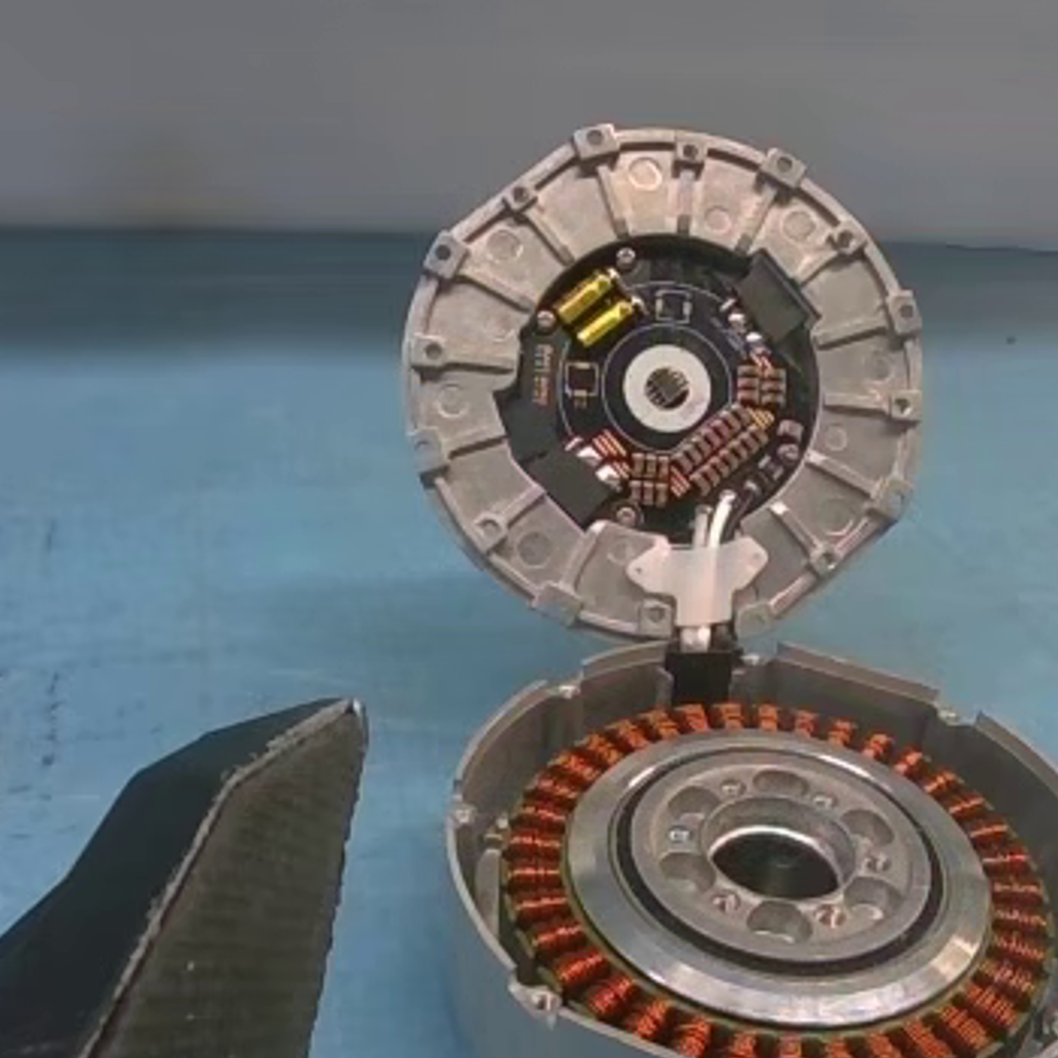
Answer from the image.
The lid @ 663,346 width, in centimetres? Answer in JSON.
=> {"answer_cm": 8.7}
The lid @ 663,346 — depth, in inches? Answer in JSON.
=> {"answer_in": 8.2}
